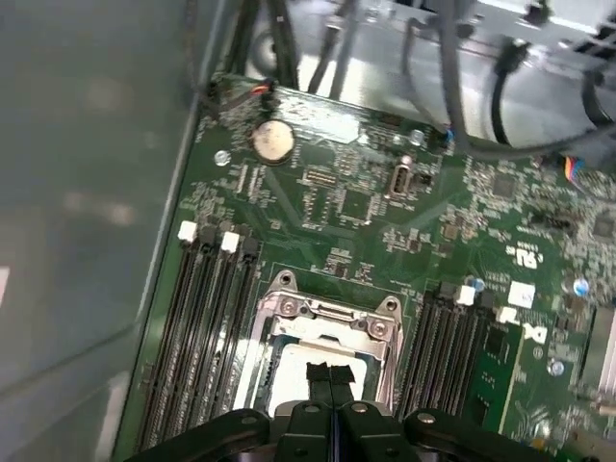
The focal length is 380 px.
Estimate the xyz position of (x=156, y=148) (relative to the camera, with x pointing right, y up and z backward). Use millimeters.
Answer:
(-64, 37, -161)

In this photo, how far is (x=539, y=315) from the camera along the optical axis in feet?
0.659

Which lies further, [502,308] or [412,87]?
[412,87]

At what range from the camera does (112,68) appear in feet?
0.375

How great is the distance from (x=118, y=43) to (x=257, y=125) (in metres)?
0.086

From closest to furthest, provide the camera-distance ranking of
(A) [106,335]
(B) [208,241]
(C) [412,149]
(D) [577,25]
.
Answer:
1. (D) [577,25]
2. (A) [106,335]
3. (B) [208,241]
4. (C) [412,149]

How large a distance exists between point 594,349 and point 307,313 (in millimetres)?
151

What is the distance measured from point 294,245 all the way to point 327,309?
3.6 cm

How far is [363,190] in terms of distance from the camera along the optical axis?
0.652ft

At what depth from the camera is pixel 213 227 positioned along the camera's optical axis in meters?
0.178

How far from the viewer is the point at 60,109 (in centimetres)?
9.6

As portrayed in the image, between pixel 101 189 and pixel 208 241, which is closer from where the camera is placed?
pixel 101 189

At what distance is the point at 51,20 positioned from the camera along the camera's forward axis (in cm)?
8.6

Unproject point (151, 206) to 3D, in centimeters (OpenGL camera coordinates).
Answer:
(-7.0, 1.3, -17.1)

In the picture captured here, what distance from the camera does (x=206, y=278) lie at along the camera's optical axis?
192 millimetres

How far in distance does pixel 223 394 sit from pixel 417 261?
12.1 cm

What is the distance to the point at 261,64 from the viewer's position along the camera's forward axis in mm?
213

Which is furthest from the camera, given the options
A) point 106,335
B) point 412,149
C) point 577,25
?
point 412,149

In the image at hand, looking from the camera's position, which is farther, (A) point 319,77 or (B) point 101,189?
(A) point 319,77

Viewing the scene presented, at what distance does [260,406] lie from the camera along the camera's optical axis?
19.1 cm

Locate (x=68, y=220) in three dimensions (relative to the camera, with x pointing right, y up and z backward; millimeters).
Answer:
(-71, 4, -112)

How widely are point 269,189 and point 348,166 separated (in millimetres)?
43

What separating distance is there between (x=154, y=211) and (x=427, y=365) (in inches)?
6.13
